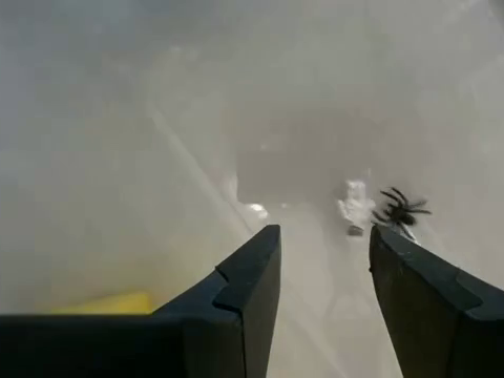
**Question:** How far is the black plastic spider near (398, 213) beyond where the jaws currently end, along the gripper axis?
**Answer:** 87 mm.

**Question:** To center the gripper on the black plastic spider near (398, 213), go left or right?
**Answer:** My answer: right.

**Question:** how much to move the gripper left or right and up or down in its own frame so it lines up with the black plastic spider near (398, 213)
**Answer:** The gripper should go 47 mm to the right and 29 mm down.

